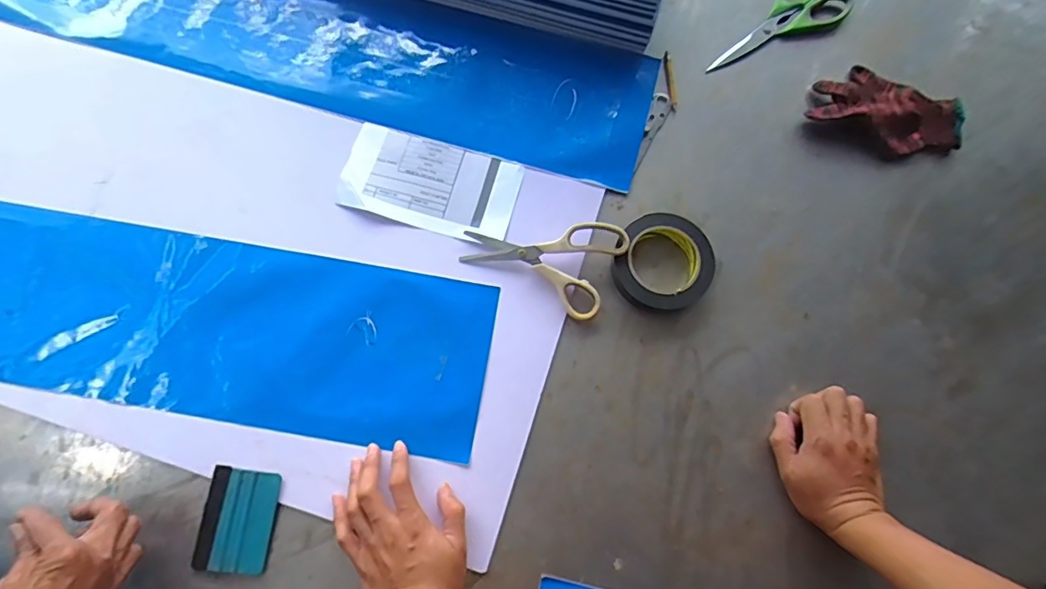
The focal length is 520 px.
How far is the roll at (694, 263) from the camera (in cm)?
59.3
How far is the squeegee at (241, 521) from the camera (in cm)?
52.1
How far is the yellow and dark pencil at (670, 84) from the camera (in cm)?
67.4
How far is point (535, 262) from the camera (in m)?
0.577
